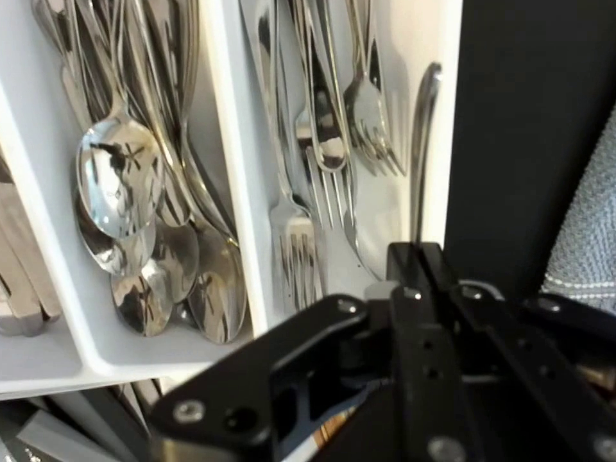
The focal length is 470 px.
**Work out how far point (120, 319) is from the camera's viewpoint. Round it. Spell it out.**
twenty-seven centimetres

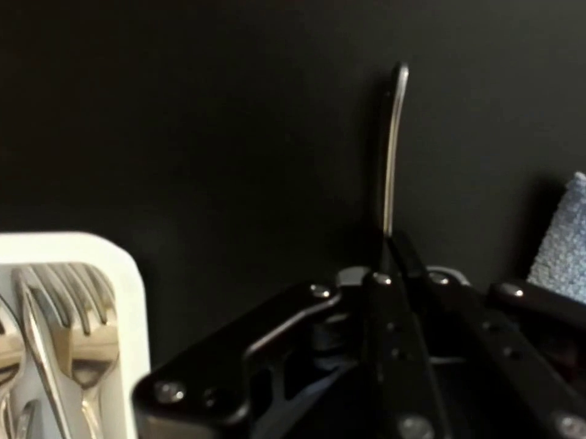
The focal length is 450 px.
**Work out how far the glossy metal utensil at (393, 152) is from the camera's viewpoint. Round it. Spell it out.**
seventeen centimetres

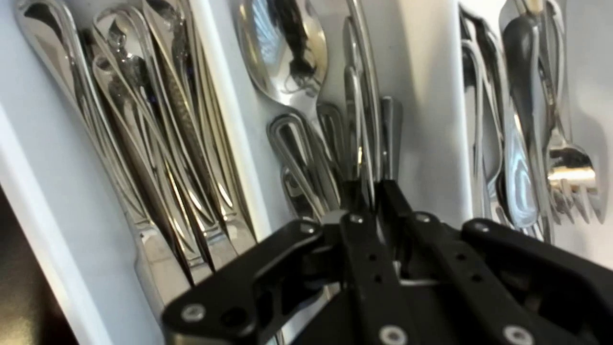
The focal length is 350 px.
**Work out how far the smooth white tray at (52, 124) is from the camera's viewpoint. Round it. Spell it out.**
fifteen centimetres

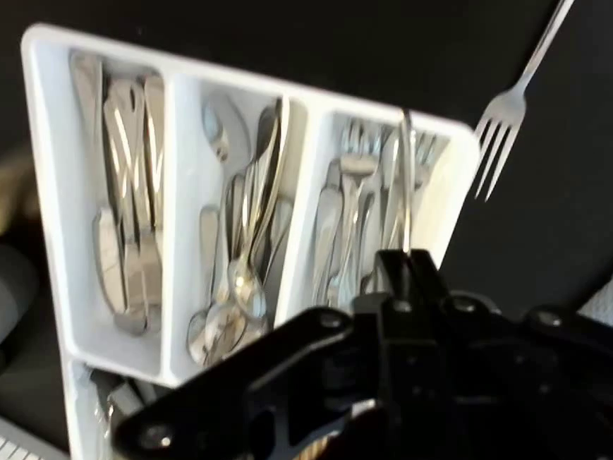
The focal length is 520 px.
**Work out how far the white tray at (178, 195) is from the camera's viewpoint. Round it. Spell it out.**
thirty-seven centimetres

